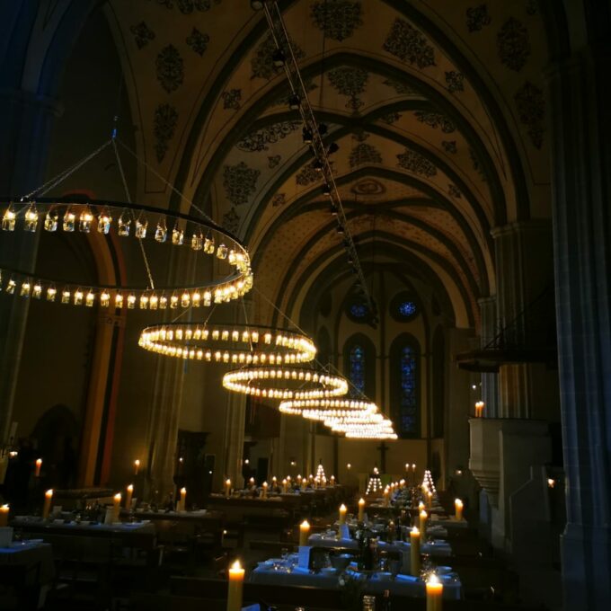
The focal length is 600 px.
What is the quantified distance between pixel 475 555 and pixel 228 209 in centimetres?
1273

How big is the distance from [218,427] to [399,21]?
12109mm

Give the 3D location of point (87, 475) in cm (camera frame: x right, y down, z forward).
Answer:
(-468, 366, 1299)

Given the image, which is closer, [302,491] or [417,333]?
[302,491]

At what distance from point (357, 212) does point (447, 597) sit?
19822 millimetres

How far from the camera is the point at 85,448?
13180mm

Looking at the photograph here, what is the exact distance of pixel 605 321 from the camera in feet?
22.1

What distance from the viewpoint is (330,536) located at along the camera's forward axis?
7895 millimetres

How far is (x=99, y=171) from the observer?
1246 cm

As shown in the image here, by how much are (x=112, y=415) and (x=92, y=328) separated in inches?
93.8

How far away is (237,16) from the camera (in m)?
12.7

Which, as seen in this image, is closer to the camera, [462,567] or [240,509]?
[462,567]

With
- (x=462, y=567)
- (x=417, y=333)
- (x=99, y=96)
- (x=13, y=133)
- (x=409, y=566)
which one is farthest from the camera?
(x=417, y=333)

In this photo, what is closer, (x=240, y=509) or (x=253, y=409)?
(x=240, y=509)

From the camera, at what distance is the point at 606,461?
6.43 meters

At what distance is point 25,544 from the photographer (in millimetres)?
6008

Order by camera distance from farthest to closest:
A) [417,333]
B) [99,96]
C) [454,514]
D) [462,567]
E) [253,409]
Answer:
[417,333]
[253,409]
[454,514]
[99,96]
[462,567]

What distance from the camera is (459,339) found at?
83.4 feet

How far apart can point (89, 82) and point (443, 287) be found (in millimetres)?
18100

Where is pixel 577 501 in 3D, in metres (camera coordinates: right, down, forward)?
(2.93, 2.12, 6.52)

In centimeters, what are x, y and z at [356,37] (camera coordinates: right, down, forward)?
(119, -628, 1417)

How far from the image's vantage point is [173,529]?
8.39 metres

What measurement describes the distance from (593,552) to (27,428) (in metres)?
11.8
